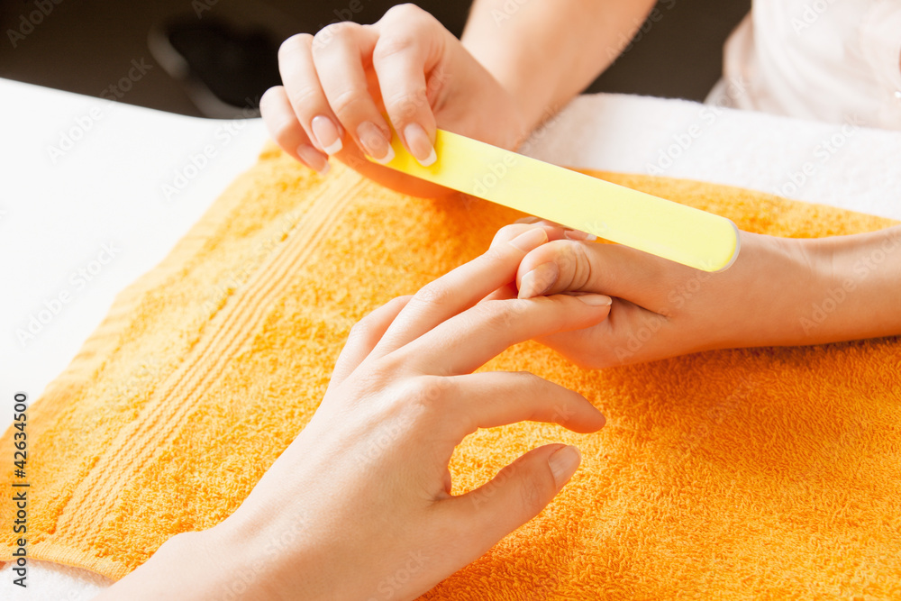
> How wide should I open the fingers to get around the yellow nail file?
about 0.8 inches
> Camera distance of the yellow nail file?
about 12.3 inches
